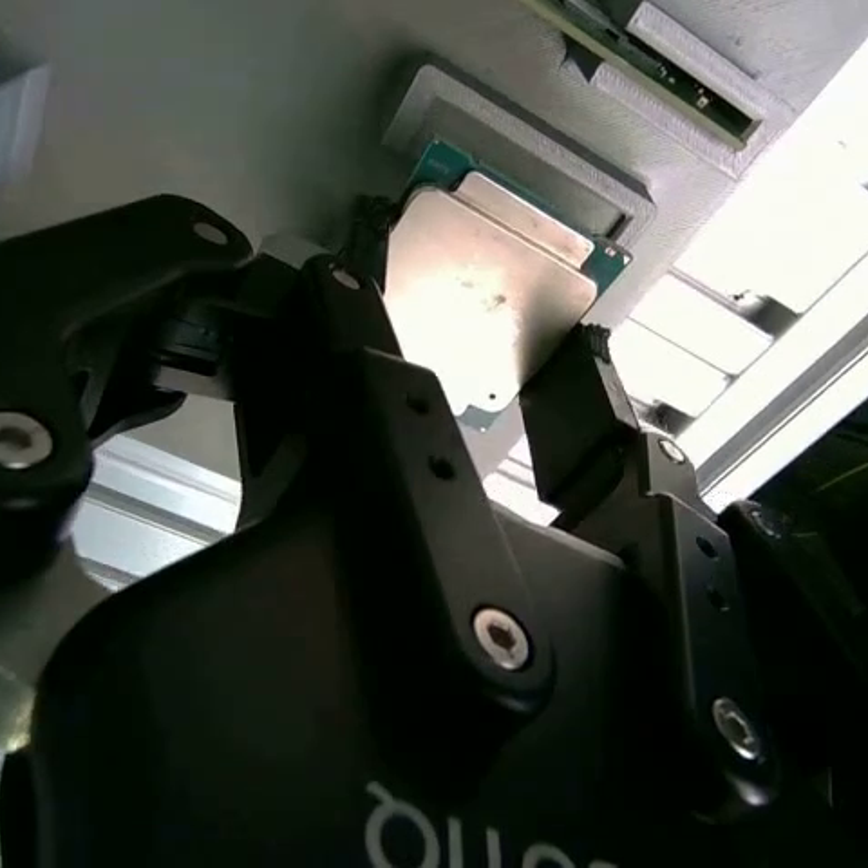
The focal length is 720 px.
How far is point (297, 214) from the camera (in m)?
0.17
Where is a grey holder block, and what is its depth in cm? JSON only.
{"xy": [595, 198], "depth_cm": 15.0}
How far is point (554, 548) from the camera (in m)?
0.10
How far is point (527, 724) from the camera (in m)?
0.07
